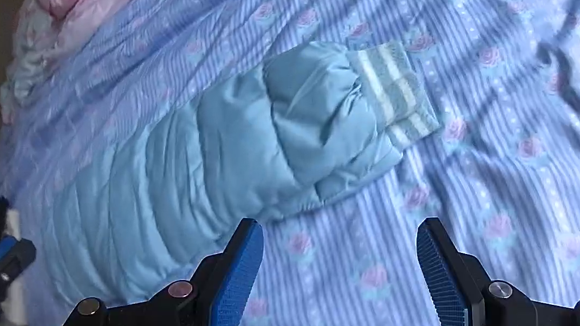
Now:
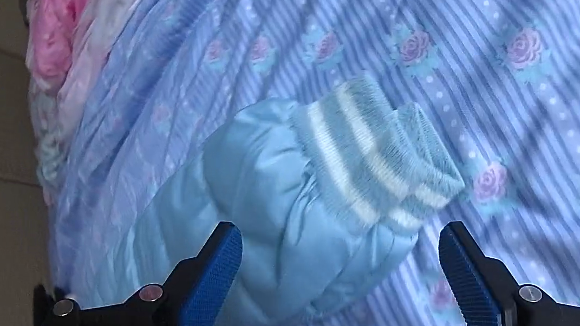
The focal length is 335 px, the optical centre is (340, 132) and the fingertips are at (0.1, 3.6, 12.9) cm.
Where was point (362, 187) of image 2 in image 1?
[390, 95]
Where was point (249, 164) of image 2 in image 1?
[321, 67]
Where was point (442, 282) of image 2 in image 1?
[414, 191]
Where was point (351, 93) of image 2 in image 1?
[388, 48]
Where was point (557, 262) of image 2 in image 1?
[494, 183]
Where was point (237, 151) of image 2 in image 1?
[311, 60]
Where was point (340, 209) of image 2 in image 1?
[375, 104]
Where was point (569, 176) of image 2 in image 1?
[505, 133]
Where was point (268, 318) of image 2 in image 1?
[296, 181]
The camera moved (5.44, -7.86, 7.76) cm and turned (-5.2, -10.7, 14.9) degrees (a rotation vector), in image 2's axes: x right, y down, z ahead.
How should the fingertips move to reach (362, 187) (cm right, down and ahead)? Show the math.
Same point in image 1: (390, 95)
Lens distortion: small
Corrected for the turn = (390, 95) rotated by (5.2, 10.7, -14.9) degrees = (441, 41)
Parallax in y = 41 - 187 = -146 px
Pixels from centre = 41 - 132 = -91 px
Depth = (focal length * move down - pixels from centre * move ahead) / parallax = (335 * (-7.86) - (-91) * 7.76) / (-146) = (-2633.1 - (-706.16)) / (-146) = -1926.94 / (-146) = 13.2 cm
Right of the camera = (x - centre x) * depth / focal length = (362 - 340) * 13.2 / 335 = 0.9 cm
Down from the camera = (y - centre y) * depth / focal length = (187 - 132) * 13.2 / 335 = 2.2 cm
Offset = (right, down, depth) - fingertips = (0.9, 2.2, 13.2) - (0.1, 3.6, 12.9) = (0.8, -1.4, 0.3) cm
Between the fingers? maybe
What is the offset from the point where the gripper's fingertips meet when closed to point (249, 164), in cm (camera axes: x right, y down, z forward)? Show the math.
Same point in image 1: (321, 67)
Lens distortion: small
Corrected for the turn = (321, 67) rotated by (5.2, 10.7, -14.9) degrees = (363, 34)
Parallax in y = 34 - 164 = -130 px
Pixels from centre = 34 - 132 = -98 px
Depth = (focal length * move down - pixels from centre * move ahead) / parallax = (335 * (-7.86) - (-98) * 7.76) / (-130) = (-2633.1 - (-760.48)) / (-130) = -1872.62 / (-130) = 14.4 cm
Right of the camera = (x - centre x) * depth / focal length = (249 - 340) * 14.4 / 335 = -3.9 cm
Down from the camera = (y - centre y) * depth / focal length = (164 - 132) * 14.4 / 335 = 1.4 cm
Offset = (right, down, depth) - fingertips = (-3.9, 1.4, 14.4) - (0.1, 3.6, 12.9) = (-4.0, -2.2, 1.5) cm
Between the fingers? no
